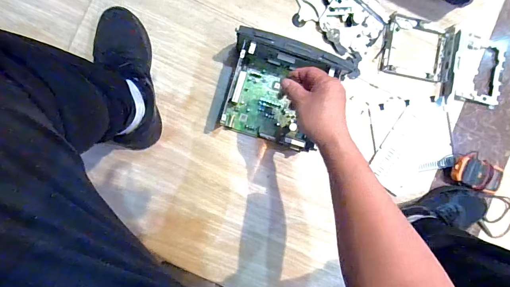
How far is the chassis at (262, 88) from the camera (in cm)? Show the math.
Opposite edges: (236, 36), (359, 74)
Physical size ≈ 24.3 cm
Size in pixels = √((359 - 236)² + (74 - 36)²) = 129 px
Focal length ≈ 310 px
Depth = focal length × physical size / size in pixels = 310 × 24.3 / 129 = 58.4 cm
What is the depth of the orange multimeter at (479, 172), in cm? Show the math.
Opposite edges: (454, 161), (501, 180)
Physical size ≈ 11.0 cm
Size in pixels = √((501 - 454)² + (180 - 161)²) = 51 px
Depth = focal length × physical size / size in pixels = 310 × 11.0 / 51 = 66.9 cm
